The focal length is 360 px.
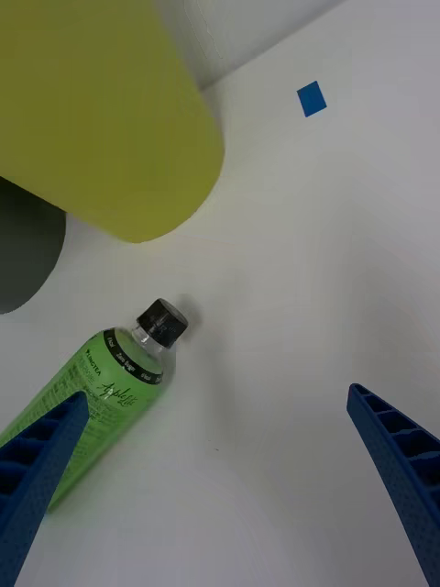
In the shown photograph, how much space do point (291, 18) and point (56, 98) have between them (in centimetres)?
27.9

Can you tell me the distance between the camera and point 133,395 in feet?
0.781

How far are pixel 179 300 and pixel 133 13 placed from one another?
7.77 inches

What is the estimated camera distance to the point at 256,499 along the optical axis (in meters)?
0.214

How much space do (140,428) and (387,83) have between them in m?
0.333

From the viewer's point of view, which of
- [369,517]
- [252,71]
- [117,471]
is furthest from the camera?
[252,71]

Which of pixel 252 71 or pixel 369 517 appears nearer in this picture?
pixel 369 517

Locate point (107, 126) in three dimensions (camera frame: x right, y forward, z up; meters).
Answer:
(-0.071, 0.234, 0.111)

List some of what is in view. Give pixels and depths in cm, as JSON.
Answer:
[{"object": "bottle", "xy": [109, 393], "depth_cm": 23.2}]

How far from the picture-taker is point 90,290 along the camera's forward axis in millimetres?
362

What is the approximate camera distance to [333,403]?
0.214m

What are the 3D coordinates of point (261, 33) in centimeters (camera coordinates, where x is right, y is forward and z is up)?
(4.7, 36.5, 27.0)

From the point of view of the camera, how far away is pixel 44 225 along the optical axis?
39.8cm

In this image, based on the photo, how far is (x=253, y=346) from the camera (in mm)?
254

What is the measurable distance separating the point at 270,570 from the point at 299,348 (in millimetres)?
126

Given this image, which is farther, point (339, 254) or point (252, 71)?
point (252, 71)

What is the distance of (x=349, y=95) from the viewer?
11.69 inches

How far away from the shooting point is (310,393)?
22.3 centimetres
